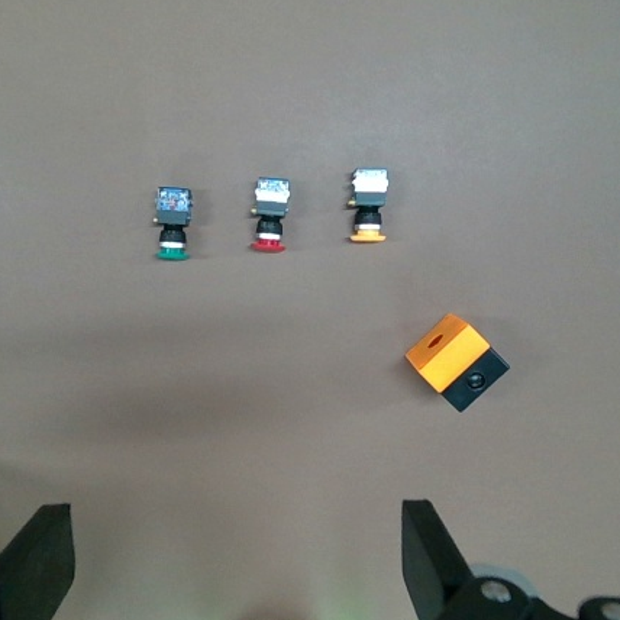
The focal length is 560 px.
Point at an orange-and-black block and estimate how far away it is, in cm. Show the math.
Pixel: (452, 357)
Opposite edges: (428, 332), (484, 390)
Span in pixels = sqrt((484 - 428)**2 + (390 - 332)**2) = 81 px
Actual span ~ 8.9 cm
Depth = focal length * actual span / span in pixels = 560 * 8.9 / 81 = 61.5 cm
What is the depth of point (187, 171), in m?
0.631
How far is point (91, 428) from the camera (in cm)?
68.2
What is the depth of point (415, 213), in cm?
63.0
